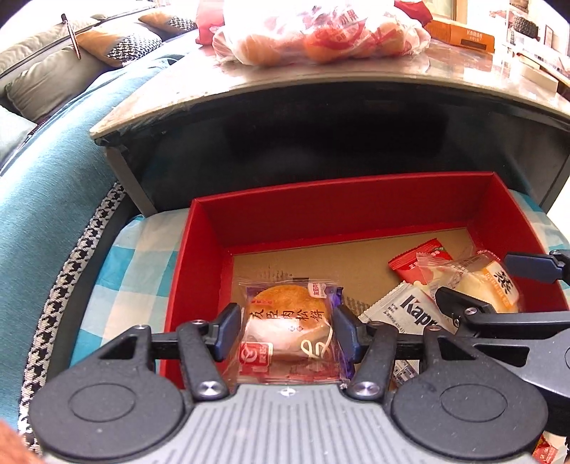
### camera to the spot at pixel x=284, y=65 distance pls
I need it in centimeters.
It's 19.5 cm away.

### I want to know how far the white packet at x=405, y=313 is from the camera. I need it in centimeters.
About 17.7 cm.

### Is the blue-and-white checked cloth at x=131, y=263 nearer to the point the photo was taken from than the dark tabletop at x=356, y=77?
No

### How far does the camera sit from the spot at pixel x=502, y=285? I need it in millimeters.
Depth: 134 mm.

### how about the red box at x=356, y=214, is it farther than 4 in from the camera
Yes

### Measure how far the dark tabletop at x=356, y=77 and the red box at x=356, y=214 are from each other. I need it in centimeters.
About 11.6 cm apart.

